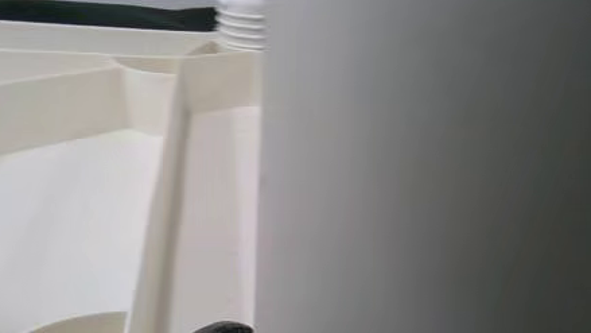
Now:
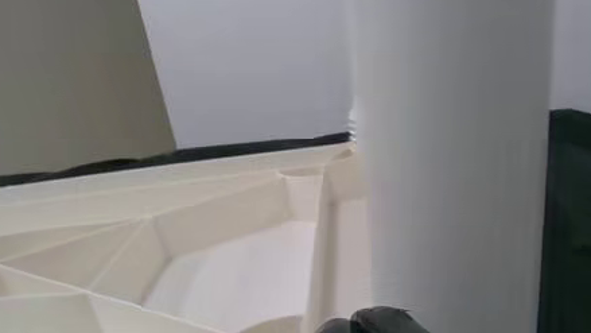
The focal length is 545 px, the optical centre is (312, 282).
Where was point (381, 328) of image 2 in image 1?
on the gripper
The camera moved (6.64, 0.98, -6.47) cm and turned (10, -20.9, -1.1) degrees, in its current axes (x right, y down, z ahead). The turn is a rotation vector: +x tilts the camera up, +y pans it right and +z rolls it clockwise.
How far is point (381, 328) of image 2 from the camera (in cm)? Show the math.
Match in image 1: it moves with the camera, so can't triangulate
Depth by eye ≈ 7.9 cm
